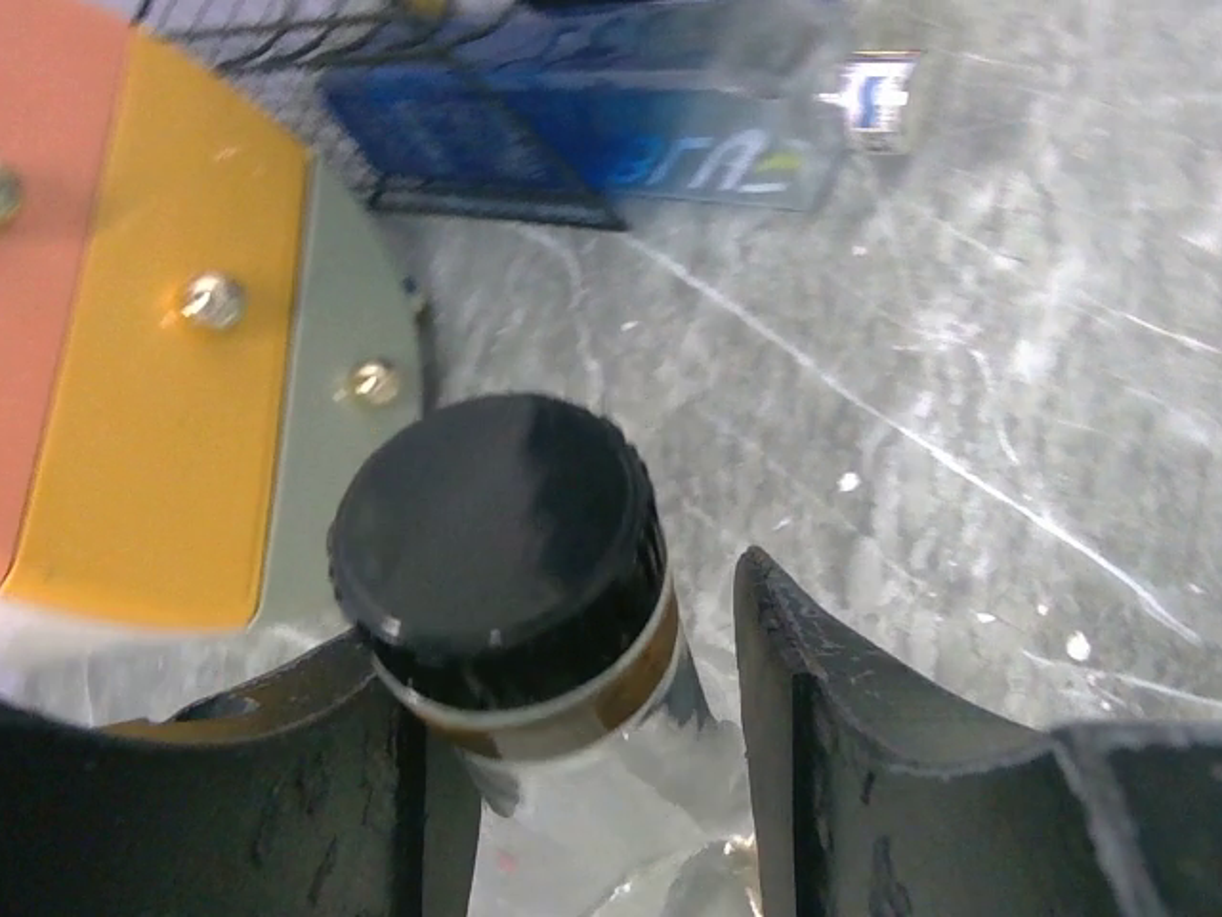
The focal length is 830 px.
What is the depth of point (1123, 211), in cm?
29.1
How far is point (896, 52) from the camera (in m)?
0.355
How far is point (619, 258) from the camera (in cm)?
39.4
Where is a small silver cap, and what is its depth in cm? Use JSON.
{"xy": [877, 71], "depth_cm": 27.5}
